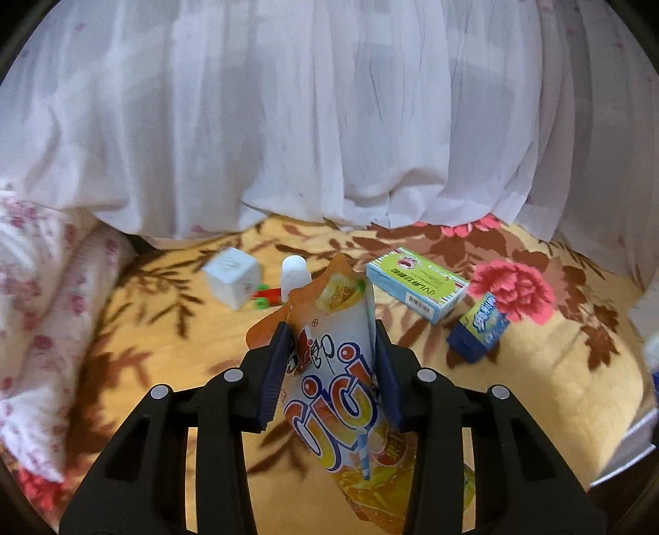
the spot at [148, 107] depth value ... 28.2 cm.
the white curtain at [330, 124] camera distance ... 38.5 cm.
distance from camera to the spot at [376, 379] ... 9.4 cm.
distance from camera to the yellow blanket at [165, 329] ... 30.9 cm.
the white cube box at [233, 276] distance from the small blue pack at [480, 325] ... 32.8 cm.
